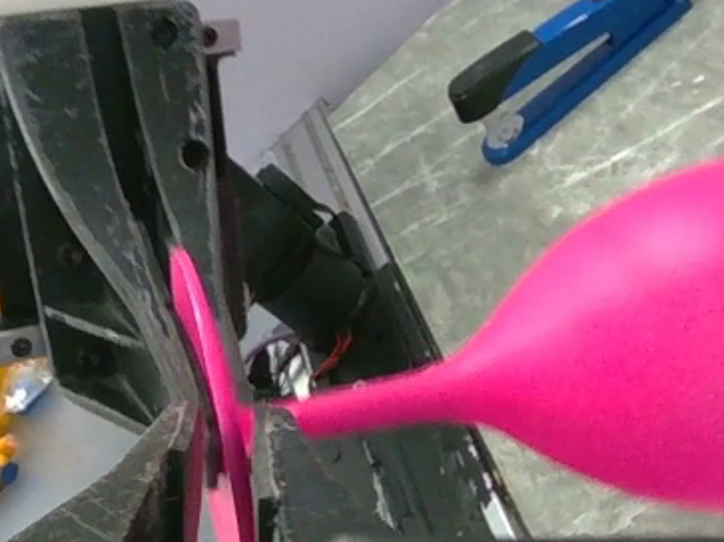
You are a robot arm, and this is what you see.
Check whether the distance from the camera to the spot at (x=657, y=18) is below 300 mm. no
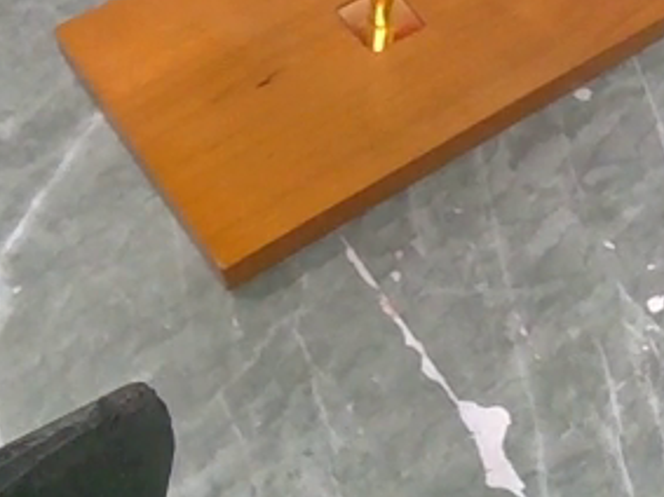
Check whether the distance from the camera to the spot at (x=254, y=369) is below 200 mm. no
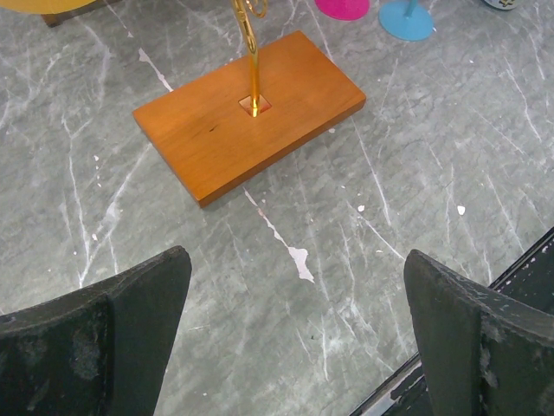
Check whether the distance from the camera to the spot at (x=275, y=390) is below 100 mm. no
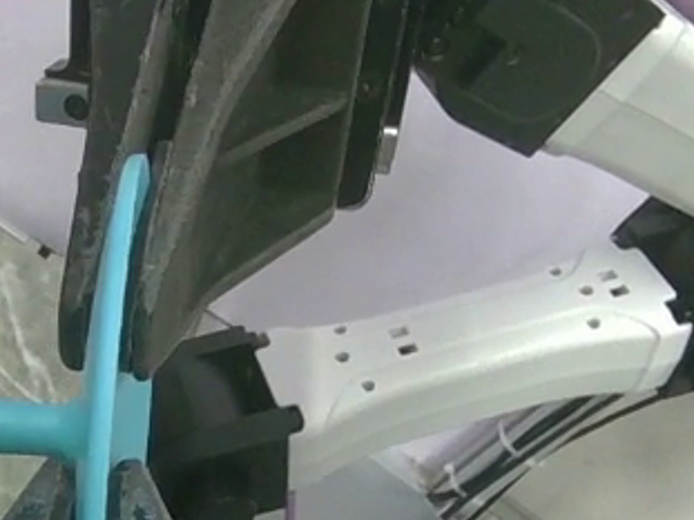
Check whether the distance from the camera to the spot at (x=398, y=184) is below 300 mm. no
